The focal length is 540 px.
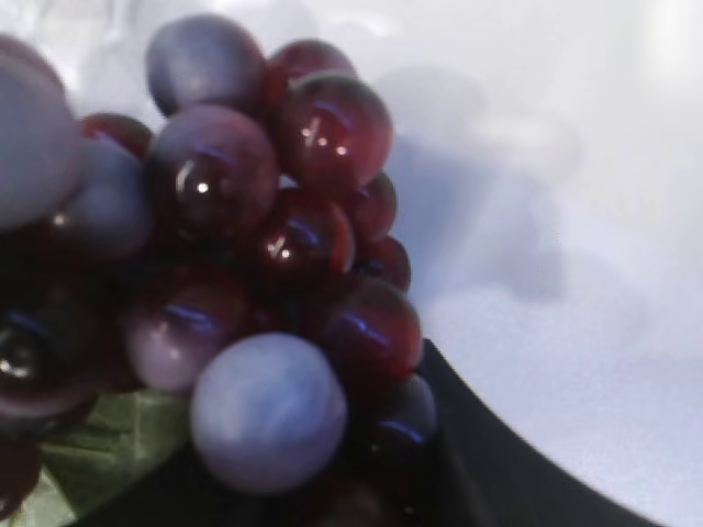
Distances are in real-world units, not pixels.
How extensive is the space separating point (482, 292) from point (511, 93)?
44 millimetres

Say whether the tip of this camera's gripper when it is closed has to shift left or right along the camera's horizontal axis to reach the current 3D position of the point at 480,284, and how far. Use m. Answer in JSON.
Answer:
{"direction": "right", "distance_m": 0.029}

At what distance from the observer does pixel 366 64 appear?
0.12 metres

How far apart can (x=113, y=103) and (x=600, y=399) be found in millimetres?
126

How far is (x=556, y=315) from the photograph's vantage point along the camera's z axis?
11.9 cm

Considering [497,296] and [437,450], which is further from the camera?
[497,296]

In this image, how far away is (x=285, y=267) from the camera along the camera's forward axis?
8.5 centimetres

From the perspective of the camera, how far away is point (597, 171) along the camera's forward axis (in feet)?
0.38

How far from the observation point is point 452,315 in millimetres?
121

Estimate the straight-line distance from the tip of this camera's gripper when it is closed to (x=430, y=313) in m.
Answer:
0.02

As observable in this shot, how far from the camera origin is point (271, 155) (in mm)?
84

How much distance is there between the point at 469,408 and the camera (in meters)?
0.09

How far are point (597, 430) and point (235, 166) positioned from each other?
9.8 centimetres

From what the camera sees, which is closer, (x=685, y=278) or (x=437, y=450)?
(x=437, y=450)

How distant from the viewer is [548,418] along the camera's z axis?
0.12 meters

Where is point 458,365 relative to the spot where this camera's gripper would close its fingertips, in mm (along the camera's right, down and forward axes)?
(25, 2, 1)

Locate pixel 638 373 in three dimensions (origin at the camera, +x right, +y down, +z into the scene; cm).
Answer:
(6.2, 2.9, 11.8)

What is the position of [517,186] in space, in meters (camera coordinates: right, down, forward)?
(0.036, -0.012, 0.118)

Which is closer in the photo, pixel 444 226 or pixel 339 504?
pixel 339 504

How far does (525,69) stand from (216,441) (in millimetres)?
95

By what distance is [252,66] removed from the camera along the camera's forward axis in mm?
89

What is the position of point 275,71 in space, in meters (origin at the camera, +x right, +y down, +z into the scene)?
(-0.013, -0.029, 0.091)

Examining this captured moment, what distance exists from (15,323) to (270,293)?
3.5cm

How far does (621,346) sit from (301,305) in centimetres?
7.5
